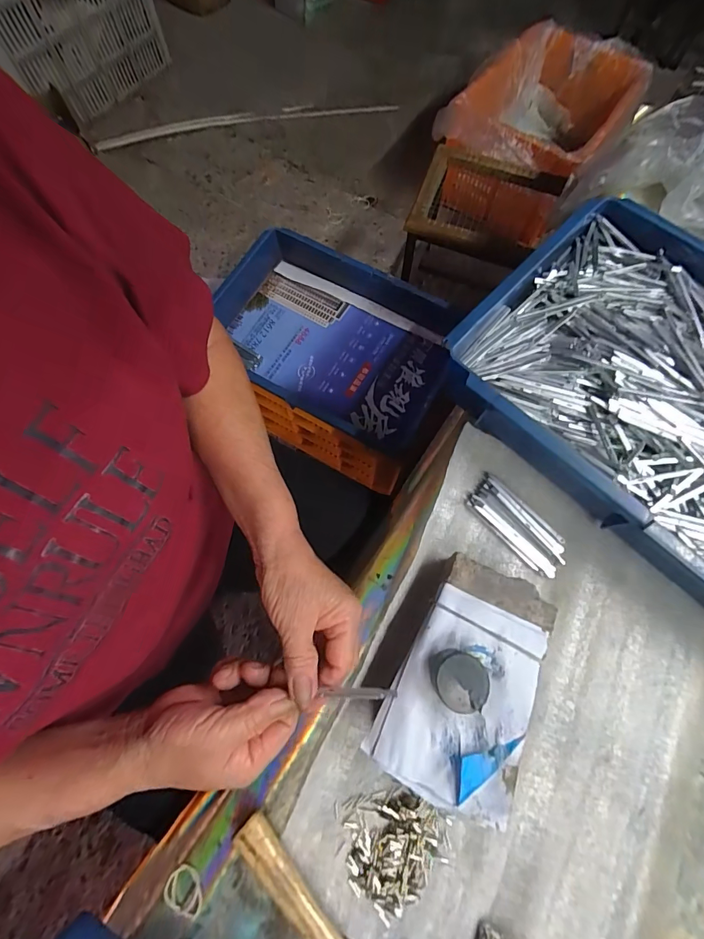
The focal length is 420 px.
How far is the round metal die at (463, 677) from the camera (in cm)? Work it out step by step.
Endpoints: (459, 649), (459, 714)
True size ~ 4.8 cm
Size in pixels = 714 - 649 = 65 px
Depth = focal length * true size / size in pixels = 420 * 4.8 / 65 = 31.0 cm
